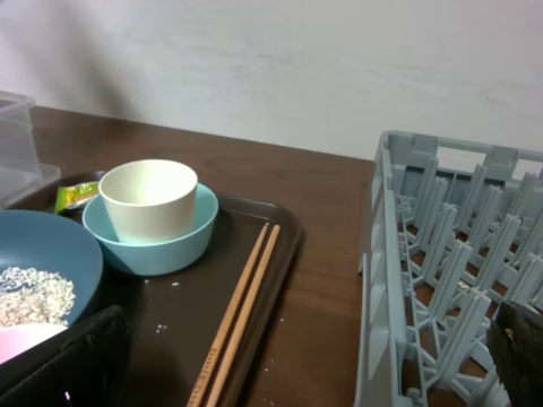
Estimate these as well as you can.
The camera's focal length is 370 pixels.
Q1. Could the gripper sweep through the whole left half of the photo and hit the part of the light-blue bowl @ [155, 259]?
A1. yes

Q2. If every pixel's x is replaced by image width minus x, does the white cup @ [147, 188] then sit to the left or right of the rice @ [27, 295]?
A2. left

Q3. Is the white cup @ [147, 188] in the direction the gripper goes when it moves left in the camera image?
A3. yes

